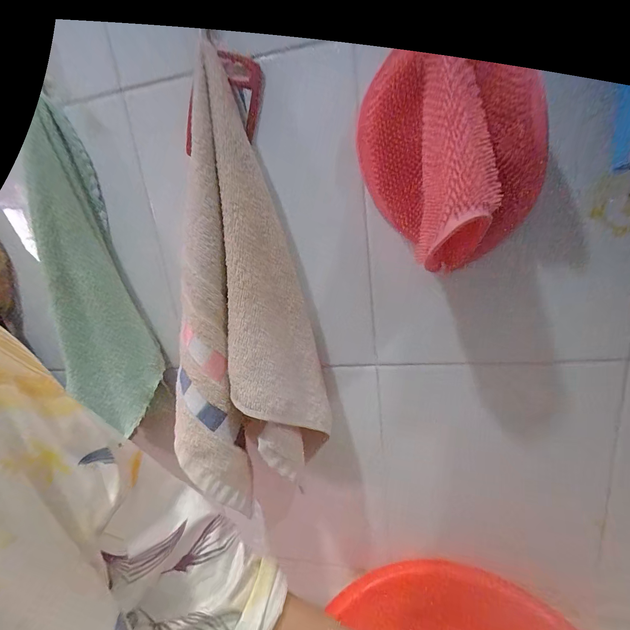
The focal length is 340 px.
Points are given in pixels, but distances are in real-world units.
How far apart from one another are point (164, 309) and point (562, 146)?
441mm

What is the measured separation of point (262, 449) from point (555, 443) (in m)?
0.337

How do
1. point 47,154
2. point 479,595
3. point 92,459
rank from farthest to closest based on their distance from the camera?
point 479,595
point 47,154
point 92,459

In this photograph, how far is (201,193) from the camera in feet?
1.042

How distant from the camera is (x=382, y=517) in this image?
468 mm

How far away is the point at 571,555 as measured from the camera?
408 millimetres

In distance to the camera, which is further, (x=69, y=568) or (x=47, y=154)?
(x=47, y=154)

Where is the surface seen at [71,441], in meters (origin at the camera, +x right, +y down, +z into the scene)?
(-0.166, 0.086, 0.229)

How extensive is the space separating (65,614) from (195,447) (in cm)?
15.7

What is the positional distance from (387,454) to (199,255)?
0.344 metres

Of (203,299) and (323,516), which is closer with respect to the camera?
(203,299)

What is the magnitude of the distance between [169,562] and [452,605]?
0.357 m

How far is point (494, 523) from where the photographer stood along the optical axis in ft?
1.422

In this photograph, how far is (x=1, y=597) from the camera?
167 mm

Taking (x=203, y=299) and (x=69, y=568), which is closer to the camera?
(x=69, y=568)

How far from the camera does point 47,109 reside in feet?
1.191

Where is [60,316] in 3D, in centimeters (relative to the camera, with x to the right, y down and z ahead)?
(-29.4, 0.1, 38.8)

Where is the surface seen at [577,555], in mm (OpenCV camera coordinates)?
(317, 289, 404)

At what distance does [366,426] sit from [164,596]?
266 mm

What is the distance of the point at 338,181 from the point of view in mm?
355

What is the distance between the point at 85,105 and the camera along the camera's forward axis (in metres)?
0.369

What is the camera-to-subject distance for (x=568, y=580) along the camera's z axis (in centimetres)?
41.1

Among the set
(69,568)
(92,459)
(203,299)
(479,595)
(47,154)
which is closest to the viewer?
(69,568)
